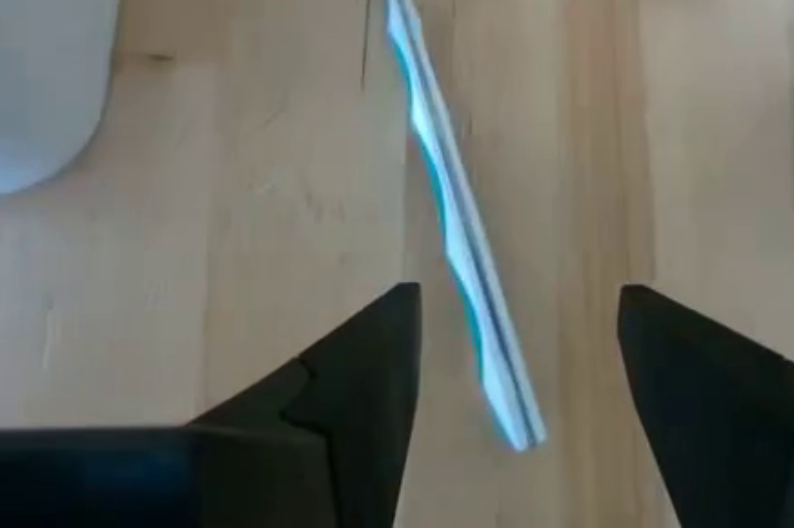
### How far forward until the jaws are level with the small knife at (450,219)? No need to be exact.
5 cm

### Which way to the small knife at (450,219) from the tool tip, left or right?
left

